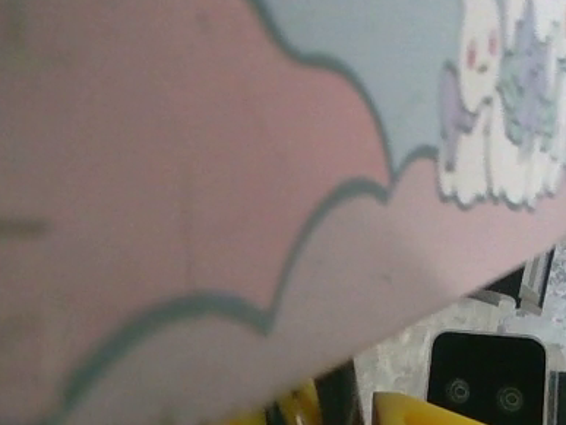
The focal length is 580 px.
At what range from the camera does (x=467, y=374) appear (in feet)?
0.638

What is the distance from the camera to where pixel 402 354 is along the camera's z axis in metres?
0.313

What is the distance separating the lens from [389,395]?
0.087 meters

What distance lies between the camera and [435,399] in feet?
0.651

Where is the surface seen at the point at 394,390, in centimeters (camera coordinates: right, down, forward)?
(6.1, 9.8, 31.1)

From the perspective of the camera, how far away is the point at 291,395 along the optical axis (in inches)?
2.83

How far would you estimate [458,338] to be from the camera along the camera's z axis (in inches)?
7.87

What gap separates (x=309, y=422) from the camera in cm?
7.0

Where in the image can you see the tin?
[136,107]

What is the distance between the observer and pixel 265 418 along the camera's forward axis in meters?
0.077
